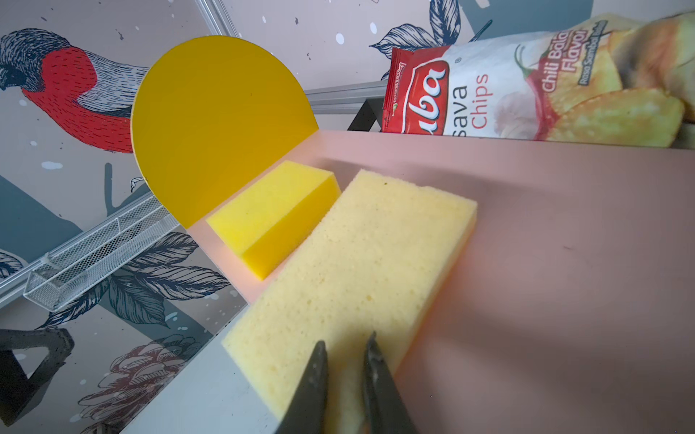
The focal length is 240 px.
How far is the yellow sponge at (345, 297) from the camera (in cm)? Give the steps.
Real size: about 11.8 cm
Opposite edges: (273, 412), (415, 186)
Apparent size = sqrt((415 - 273)^2 + (412 - 186)^2) = 267 px
Distance = focal length * real size / apparent size = 240 * 11.8 / 267 = 10.6 cm
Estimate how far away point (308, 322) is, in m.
0.106
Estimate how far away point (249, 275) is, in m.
0.171
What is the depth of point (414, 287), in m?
0.104
